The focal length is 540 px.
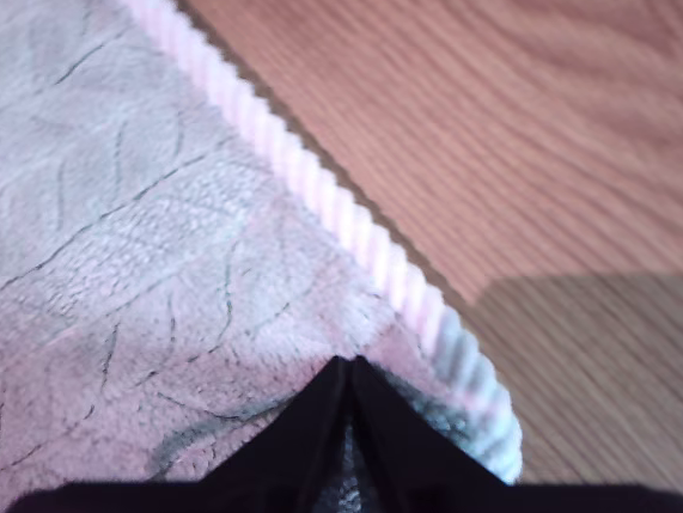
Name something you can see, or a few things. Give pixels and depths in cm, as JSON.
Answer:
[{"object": "towel", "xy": [105, 209], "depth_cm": 13.9}]

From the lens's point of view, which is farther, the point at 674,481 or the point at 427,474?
the point at 674,481

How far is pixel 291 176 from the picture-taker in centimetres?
13.8

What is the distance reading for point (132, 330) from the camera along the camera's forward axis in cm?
13.4

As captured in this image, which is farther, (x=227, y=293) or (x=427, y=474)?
(x=227, y=293)

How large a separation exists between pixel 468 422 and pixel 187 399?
0.068 meters

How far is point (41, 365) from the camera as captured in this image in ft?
0.443

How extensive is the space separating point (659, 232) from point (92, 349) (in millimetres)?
140

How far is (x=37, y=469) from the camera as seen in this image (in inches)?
5.21

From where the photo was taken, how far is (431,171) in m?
0.139

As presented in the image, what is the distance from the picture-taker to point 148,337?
134mm

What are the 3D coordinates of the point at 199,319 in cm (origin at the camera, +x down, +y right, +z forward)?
(1.6, -3.5, 13.4)

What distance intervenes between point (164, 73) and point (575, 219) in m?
0.111

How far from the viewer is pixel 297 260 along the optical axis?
13.4 centimetres

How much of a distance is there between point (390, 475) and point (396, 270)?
2.38 inches

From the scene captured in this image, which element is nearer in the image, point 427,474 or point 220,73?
point 427,474

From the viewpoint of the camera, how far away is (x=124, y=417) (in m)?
0.133

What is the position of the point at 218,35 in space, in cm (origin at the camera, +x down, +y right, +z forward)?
(-6.2, -3.4, 15.2)
